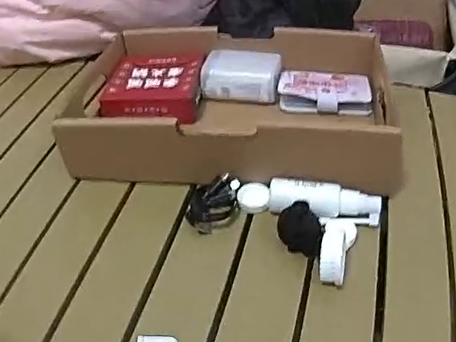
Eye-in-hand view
(1) Is the white packet wider than 40 millimetres across? (yes/no)
Solution: yes
(2) Is the pink-patterned case seen at (327,91) positioned on the right or on the left of the white packet, as seen in the image?
Solution: right
(3) Starting from the white bottle, which way in the image do you go to reach the red box seen at (152,84): up or down?
Solution: up
(4) The spot occupied by the white bottle seen at (316,194) is where the pink-patterned case seen at (327,91) needs to end up; what move in the camera's left/right, up/down and forward/back directions gets it there? (Unit: mm)
Solution: 53 millimetres left, 119 millimetres down and 107 millimetres back
(5) The pink-patterned case seen at (327,91) is fixed in place; which horizontal direction should the shallow cardboard tray seen at (224,152) be shifted to reach it?
Solution: right
